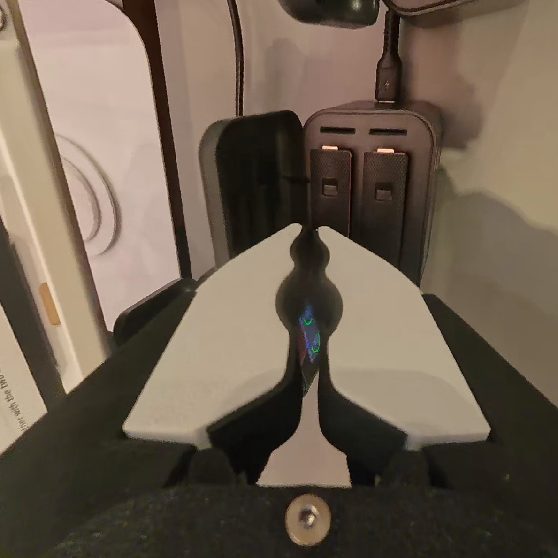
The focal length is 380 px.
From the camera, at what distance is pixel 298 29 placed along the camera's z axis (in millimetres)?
162

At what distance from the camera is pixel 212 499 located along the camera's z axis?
0.054 metres

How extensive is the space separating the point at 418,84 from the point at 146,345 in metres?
0.147

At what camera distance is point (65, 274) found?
0.440 ft

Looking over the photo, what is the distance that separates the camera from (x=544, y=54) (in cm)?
12.8

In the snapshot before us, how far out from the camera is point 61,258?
13.1 cm

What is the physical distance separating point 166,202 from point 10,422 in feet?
0.438

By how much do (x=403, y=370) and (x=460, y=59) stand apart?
0.135 metres

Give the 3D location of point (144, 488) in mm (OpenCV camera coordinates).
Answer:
(-19, 30, 59)

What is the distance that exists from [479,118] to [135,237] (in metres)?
0.217

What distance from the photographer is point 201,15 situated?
0.178 meters

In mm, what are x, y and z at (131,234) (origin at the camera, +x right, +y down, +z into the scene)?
(-98, -31, 265)

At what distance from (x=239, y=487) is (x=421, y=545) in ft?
0.081

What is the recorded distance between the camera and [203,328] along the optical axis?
0.282 ft

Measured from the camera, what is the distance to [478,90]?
143 mm

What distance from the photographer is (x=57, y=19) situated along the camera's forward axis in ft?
0.690

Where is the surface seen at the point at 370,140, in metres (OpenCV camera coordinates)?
(0.032, -0.048, 0.125)
